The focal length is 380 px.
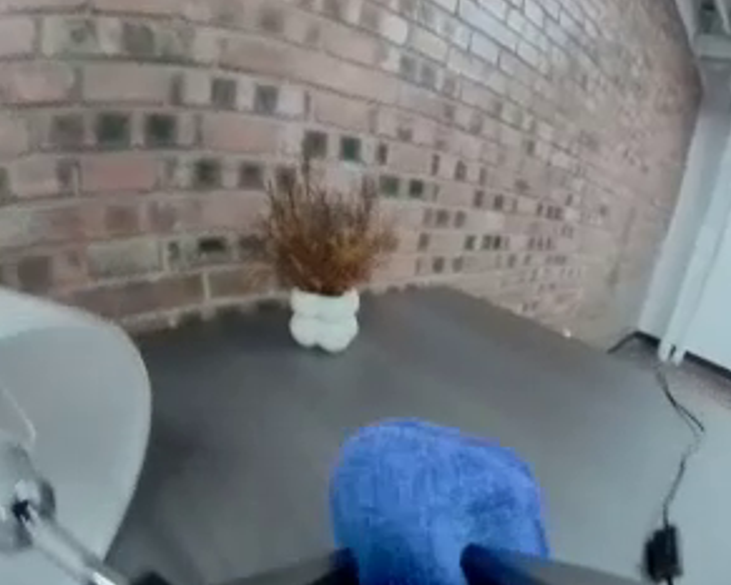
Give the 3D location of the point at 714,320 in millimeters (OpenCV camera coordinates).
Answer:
(2940, 118, 2424)

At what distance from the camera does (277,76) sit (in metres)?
0.61

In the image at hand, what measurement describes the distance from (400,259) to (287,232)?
0.42 metres

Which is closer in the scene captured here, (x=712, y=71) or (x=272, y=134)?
(x=272, y=134)

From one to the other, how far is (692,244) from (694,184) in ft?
1.73

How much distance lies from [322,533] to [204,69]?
2.080 ft

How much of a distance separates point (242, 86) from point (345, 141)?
0.715 ft

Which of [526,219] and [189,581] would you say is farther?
[526,219]

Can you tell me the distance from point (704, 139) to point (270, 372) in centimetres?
380.0

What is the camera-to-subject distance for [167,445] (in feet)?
1.14

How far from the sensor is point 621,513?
28.5 centimetres

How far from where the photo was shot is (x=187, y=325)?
2.052 feet

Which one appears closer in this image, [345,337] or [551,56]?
[345,337]

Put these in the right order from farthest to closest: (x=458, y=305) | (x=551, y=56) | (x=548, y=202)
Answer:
(x=548, y=202), (x=551, y=56), (x=458, y=305)

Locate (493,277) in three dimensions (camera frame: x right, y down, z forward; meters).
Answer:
(0.411, -0.056, 1.186)

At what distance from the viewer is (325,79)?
0.66m

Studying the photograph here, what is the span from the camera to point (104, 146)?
49.0 cm

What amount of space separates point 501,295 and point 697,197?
277.8 cm

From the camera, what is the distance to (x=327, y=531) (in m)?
0.27

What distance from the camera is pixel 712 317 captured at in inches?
95.95

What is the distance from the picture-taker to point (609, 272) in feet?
6.38

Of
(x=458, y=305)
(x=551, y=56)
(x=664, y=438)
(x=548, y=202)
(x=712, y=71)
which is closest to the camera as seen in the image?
(x=664, y=438)

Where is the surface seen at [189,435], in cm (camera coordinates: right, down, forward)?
(-18.9, 14.4, 36.9)
